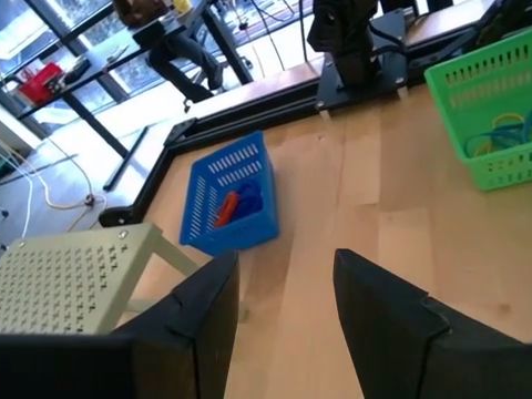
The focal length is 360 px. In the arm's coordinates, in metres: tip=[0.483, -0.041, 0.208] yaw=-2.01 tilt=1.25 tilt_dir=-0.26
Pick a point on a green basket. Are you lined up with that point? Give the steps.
Green basket: pixel (531, 70)
Where the gripper would land if it went straight down: below the image
Error right in the image ≈ 0.220 m
Error up in the image ≈ 0.296 m
Image right, in the arm's axes = (cos(yaw), sin(yaw)) = (cos(-2.01), sin(-2.01)) = (-0.425, -0.905)
Image up, in the arm's axes = (-sin(yaw), cos(yaw)) = (0.905, -0.425)
Move = error right × image right + error up × image up = 0.220 × (-0.425, -0.905) + 0.296 × (0.905, -0.425) = (0.174, -0.325) m
New position = tip + move = (0.483, -0.041) + (0.174, -0.325) = (0.657, -0.366) m
Length of the move = √(0.174² + (-0.325)²) = 0.369 m
Lined up (within 0.02 m)? 0.369 ≥ 0.02, so no
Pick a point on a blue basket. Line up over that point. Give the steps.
Blue basket: pixel (238, 164)
Where the gripper would land if it went straight down: below the image
Error right in the image ≈ -0.125 m
Error up in the image ≈ 0.352 m
Image right, in the arm's axes = (cos(yaw), sin(yaw)) = (cos(-2.01), sin(-2.01)) = (-0.425, -0.905)
Image up, in the arm's axes = (-sin(yaw), cos(yaw)) = (0.905, -0.425)
Move = error right × image right + error up × image up = -0.125 × (-0.425, -0.905) + 0.352 × (0.905, -0.425) = (0.372, -0.036) m
New position = tip + move = (0.483, -0.041) + (0.372, -0.036) = (0.855, -0.077) m
Length of the move = √(0.372² + (-0.036)²) = 0.374 m
Already lined up (within 0.02 m)? 0.374 ≥ 0.02, so no
